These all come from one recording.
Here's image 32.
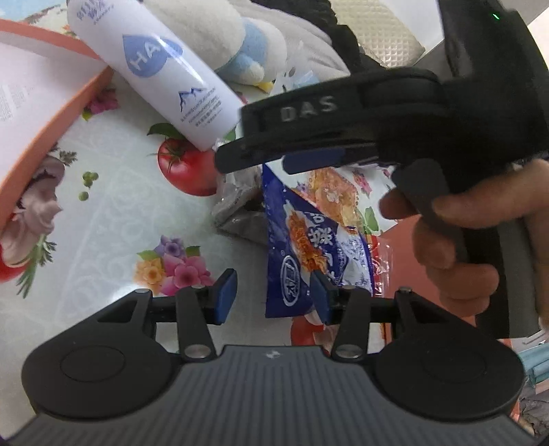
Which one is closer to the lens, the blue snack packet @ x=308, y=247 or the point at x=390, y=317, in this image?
the point at x=390, y=317
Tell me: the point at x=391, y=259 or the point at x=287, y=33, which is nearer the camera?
the point at x=391, y=259
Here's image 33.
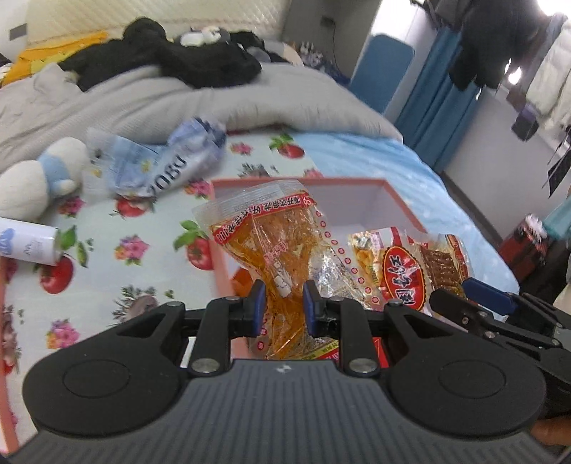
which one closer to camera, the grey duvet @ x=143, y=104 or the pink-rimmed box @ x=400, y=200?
the pink-rimmed box
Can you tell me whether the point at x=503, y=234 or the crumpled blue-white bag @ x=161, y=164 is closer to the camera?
the crumpled blue-white bag @ x=161, y=164
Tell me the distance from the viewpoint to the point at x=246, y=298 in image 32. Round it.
about 7 in
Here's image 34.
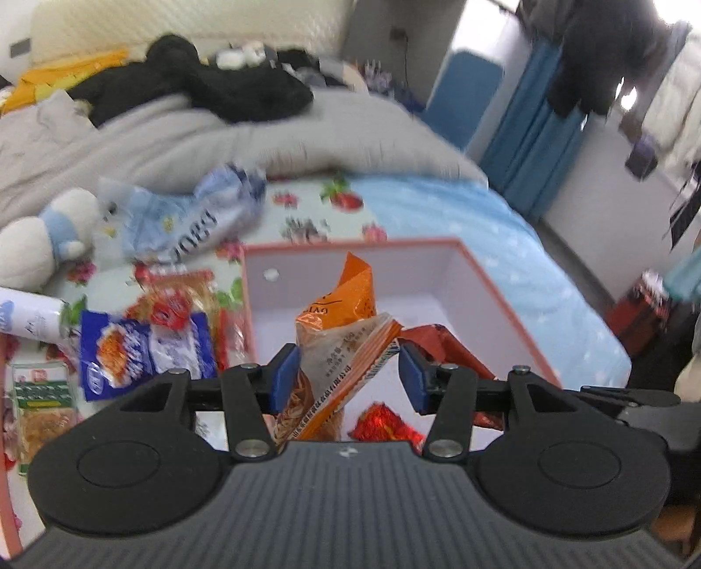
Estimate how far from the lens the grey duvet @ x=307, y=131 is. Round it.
about 26 in
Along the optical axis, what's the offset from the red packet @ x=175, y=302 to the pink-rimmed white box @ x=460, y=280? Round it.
about 4 in
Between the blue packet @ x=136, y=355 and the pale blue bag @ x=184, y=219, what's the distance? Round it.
about 8 in
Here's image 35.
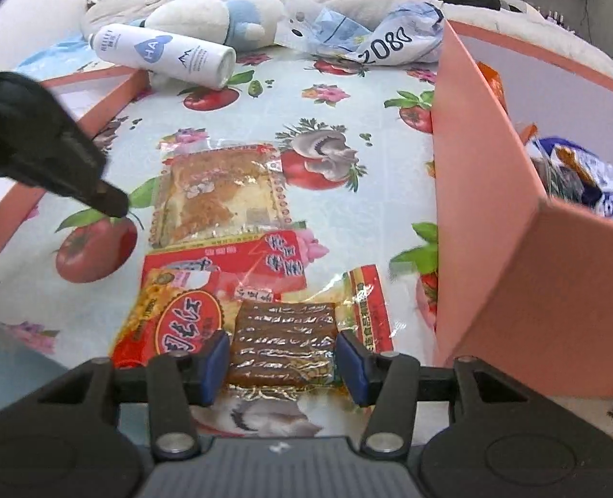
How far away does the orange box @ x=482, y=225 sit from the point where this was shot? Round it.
about 5 in
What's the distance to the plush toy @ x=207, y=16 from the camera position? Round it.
about 16 in
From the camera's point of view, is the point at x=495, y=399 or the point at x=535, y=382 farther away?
the point at x=535, y=382
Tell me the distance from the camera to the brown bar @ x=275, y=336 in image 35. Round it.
about 6 in
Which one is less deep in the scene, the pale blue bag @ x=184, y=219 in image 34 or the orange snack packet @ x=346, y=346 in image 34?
the orange snack packet
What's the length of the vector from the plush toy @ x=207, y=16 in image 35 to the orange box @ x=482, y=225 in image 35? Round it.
about 18 in
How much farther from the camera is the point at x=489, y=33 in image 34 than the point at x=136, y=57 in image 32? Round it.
48 in
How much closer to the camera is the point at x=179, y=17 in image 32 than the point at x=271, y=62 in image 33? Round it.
37 in
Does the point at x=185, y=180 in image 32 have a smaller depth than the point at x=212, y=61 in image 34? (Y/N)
Y
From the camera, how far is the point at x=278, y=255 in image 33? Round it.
about 6 in
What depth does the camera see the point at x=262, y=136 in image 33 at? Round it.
about 26 in
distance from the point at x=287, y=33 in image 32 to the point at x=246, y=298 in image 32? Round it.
about 17 in
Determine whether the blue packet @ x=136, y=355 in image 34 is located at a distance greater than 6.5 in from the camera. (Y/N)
Y
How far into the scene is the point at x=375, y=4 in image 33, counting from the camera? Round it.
about 48 in
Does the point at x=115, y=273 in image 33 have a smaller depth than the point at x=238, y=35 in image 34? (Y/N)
Y
